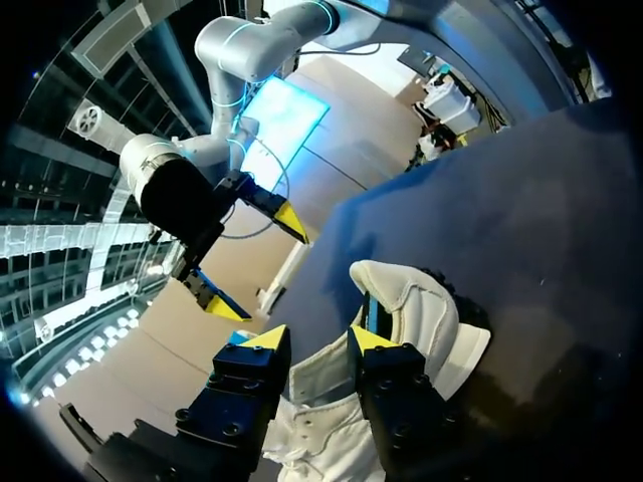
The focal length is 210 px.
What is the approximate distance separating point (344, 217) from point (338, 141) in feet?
5.443

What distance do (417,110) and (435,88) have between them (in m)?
0.705

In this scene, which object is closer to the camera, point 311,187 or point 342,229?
point 342,229

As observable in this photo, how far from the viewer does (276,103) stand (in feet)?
5.094

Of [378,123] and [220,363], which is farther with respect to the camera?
[378,123]

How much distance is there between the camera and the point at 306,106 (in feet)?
5.175

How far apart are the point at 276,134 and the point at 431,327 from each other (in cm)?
191.3

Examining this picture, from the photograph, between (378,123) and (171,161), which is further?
(378,123)

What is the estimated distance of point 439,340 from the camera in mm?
112

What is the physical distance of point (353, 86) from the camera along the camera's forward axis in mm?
2082

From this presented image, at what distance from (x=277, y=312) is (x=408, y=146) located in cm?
249.4

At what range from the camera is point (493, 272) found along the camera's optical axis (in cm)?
15.0

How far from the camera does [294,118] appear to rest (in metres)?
1.616

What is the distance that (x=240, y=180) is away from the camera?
0.197 m

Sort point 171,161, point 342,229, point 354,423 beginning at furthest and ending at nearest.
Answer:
point 342,229
point 171,161
point 354,423

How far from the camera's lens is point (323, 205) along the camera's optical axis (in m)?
2.153

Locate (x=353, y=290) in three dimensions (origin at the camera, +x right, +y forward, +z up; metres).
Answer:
(0.065, 0.401, -0.087)

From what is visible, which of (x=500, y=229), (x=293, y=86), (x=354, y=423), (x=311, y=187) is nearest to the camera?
(x=354, y=423)

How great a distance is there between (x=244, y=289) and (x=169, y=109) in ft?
15.135

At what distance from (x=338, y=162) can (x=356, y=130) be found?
481mm

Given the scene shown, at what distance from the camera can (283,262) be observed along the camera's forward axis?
7.378ft

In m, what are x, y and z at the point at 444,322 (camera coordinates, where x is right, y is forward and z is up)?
(0.083, 0.117, -0.051)

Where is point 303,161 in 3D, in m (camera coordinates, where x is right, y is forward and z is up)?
(-0.160, 2.035, 0.860)
